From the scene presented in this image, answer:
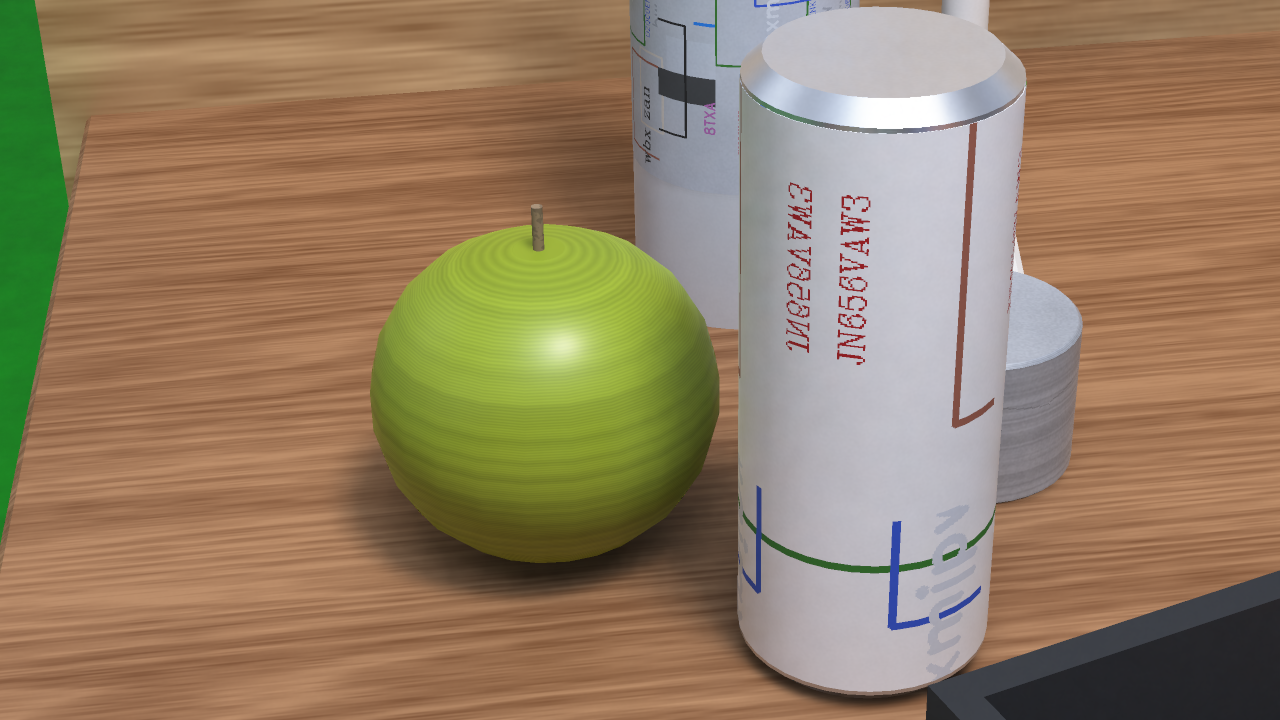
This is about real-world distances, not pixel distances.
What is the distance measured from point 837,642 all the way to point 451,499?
0.09m

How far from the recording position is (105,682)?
0.47 m

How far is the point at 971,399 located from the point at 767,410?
0.04 metres

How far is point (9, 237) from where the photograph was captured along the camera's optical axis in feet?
8.71

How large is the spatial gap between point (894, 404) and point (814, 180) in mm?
48

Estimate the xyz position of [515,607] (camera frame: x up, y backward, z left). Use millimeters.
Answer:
(-55, -485, 27)

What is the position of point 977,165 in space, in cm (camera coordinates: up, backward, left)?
(3.5, -39.5, -6.1)

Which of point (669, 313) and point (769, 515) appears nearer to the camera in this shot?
point (769, 515)

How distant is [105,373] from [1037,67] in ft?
1.11

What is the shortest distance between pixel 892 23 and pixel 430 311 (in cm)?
11.9

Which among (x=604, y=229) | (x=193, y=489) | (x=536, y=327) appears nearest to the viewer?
(x=536, y=327)

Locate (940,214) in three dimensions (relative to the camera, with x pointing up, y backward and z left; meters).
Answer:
(0.026, -0.396, -0.054)

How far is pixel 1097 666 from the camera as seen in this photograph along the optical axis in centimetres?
34.5

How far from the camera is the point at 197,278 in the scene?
62.3 cm

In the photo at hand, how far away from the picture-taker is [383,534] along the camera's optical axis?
0.51 meters

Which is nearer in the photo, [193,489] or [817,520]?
[817,520]

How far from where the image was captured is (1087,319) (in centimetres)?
59.2

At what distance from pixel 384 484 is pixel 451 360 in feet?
0.25

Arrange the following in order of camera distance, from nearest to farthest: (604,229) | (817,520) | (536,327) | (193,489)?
(817,520)
(536,327)
(193,489)
(604,229)

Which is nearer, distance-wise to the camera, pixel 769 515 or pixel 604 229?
pixel 769 515

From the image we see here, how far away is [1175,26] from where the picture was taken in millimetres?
763

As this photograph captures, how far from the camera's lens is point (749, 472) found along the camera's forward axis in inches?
17.42

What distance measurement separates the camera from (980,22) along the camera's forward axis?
1.993 feet
